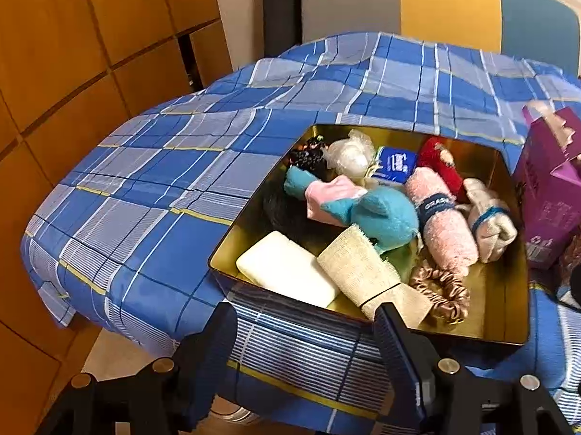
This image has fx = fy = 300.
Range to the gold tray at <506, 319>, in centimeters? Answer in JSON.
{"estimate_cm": 20.7}
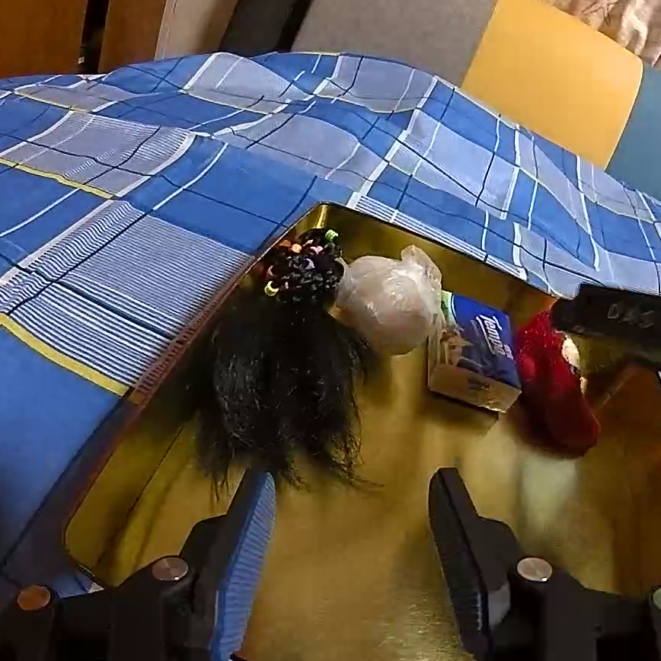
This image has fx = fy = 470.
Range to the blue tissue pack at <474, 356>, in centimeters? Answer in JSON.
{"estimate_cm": 26.1}
